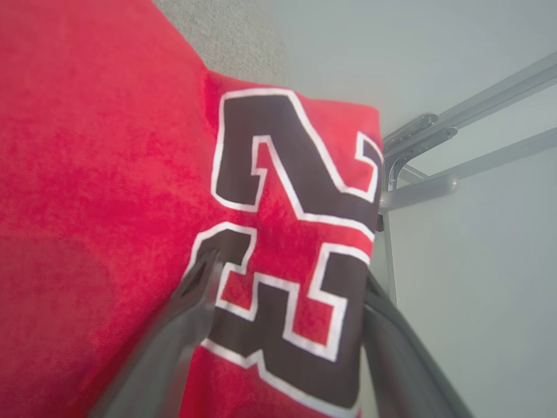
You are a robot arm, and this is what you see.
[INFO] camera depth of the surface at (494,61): 16.7 inches
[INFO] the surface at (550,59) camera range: 15.3 inches
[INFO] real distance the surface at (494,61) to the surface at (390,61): 5.9 inches
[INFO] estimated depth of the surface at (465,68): 17.6 inches
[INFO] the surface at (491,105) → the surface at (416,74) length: 5.0 inches
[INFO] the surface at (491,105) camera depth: 17.3 inches
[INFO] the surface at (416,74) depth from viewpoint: 19.0 inches
